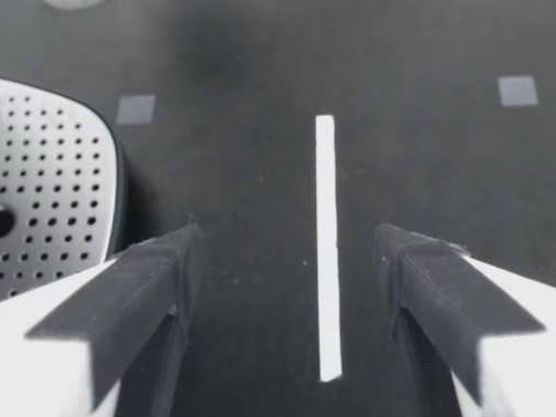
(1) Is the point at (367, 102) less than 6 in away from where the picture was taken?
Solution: no
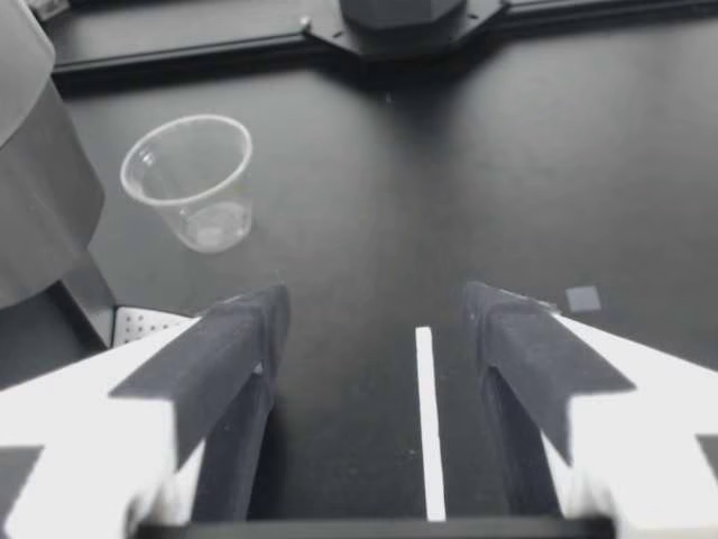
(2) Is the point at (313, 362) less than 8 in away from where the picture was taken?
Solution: no
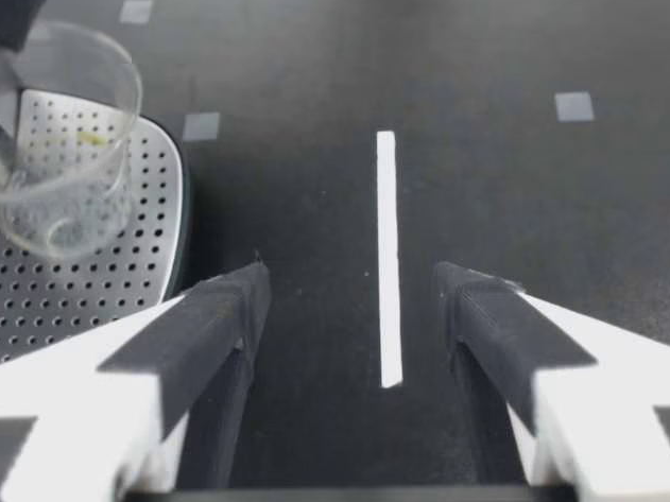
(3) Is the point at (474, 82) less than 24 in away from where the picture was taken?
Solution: yes
